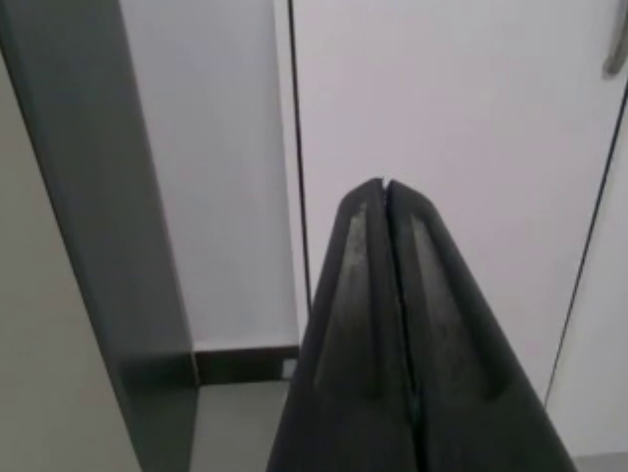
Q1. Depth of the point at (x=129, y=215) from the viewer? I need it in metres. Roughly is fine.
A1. 0.63 m

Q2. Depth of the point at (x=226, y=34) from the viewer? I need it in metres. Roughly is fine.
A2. 0.66 m

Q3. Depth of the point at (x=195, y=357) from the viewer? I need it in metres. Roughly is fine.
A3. 0.91 m

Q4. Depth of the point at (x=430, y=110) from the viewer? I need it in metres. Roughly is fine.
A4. 0.44 m

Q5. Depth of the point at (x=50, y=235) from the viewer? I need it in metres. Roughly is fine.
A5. 0.48 m

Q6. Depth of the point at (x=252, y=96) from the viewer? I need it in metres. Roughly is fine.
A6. 0.70 m

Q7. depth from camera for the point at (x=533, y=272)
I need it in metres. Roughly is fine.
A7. 0.53 m

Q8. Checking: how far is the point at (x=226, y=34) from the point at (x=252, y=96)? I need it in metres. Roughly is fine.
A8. 0.07 m

